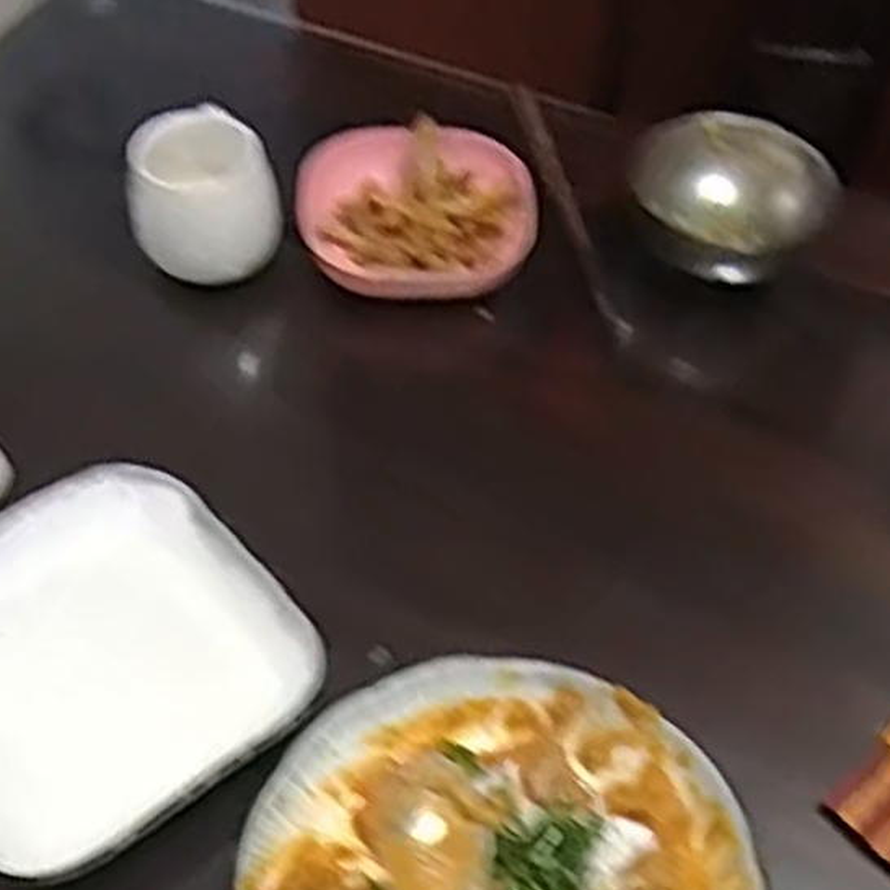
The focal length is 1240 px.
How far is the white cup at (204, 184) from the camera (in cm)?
79.1
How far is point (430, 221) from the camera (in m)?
0.796
